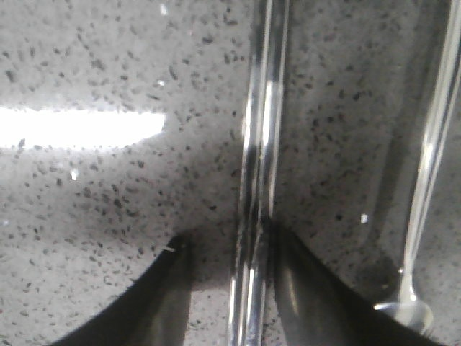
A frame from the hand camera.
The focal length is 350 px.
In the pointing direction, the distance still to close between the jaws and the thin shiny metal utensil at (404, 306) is 0.006 meters.
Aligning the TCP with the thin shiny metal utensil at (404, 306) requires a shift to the right.
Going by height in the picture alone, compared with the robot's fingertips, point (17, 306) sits lower.
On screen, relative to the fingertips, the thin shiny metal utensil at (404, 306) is lower.
